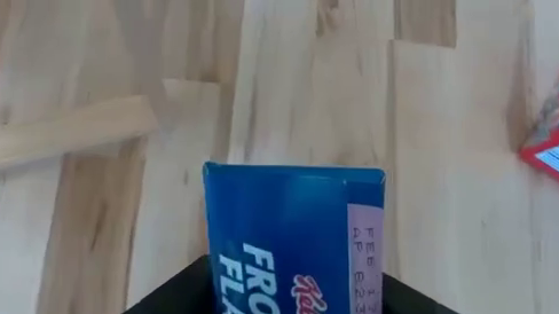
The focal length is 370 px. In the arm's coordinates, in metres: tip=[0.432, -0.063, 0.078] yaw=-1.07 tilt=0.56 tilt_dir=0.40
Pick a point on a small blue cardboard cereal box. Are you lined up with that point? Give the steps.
Small blue cardboard cereal box: pixel (296, 217)
Spot straight below the gripper: (283, 274)
Gap right in the image ≈ -0.003 m
Gap up in the image ≈ 0.010 m
Image right, in the arm's axes = (cos(yaw), sin(yaw)) = (cos(-1.07), sin(-1.07)) = (0.480, -0.877)
Image up, in the arm's axes = (-sin(yaw), cos(yaw)) = (0.877, 0.480)
Move = gap right × image right + gap up × image up = -0.003 × (0.480, -0.877) + 0.010 × (0.877, 0.480) = (0.007, 0.007) m
New position = tip + move = (0.432, -0.063) + (0.007, 0.007) = (0.439, -0.056) m
Length of the move = √(0.007² + 0.007²) = 0.010 m
Lined up (within 0.02 m)? 0.010 < 0.02, so yes
